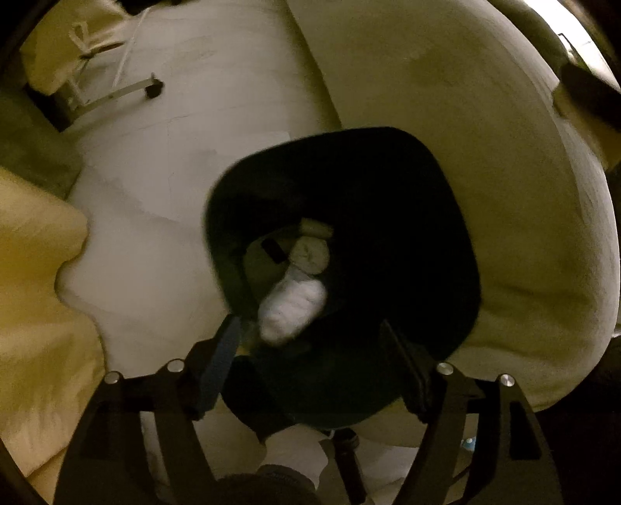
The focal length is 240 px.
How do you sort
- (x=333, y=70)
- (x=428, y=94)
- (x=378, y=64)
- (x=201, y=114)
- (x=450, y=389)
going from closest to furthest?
(x=450, y=389) → (x=428, y=94) → (x=378, y=64) → (x=333, y=70) → (x=201, y=114)

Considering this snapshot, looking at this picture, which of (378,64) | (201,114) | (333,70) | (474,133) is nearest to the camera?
(474,133)

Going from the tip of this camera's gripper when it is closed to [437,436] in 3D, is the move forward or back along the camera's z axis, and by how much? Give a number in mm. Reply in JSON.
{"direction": "back", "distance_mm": 88}

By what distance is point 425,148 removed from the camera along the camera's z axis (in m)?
0.196

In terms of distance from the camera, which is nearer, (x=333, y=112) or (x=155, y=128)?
(x=155, y=128)

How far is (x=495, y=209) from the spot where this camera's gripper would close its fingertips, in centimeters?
19.4

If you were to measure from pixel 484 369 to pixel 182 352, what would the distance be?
0.448 meters

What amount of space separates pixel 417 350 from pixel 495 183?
0.181 m

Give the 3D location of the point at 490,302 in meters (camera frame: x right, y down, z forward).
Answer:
(0.177, 0.044, 0.180)

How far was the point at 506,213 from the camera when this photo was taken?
0.157 m

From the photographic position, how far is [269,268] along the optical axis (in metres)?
0.403

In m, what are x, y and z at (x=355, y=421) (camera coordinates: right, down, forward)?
(0.032, 0.111, 0.132)

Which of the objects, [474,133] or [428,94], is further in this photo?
[428,94]

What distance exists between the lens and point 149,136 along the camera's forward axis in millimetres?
371

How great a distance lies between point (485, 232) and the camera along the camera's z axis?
0.182 m

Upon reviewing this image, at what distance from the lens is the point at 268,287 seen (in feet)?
1.310

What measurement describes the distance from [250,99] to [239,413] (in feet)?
2.103

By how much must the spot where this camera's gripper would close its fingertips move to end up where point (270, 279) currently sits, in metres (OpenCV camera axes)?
(-0.063, 0.003, 0.271)

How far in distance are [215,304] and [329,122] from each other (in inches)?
17.22

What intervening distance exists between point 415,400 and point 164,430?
0.079 metres

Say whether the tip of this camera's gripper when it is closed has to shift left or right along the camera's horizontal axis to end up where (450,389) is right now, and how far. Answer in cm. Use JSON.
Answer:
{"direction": "right", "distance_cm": 4.8}

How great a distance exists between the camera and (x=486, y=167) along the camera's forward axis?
0.540 ft

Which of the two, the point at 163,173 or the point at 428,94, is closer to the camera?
the point at 428,94

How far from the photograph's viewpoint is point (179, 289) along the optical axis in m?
0.371

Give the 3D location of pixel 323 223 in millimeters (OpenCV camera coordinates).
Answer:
(26, -58, 402)

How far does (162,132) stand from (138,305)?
348mm

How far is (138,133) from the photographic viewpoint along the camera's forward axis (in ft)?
1.192
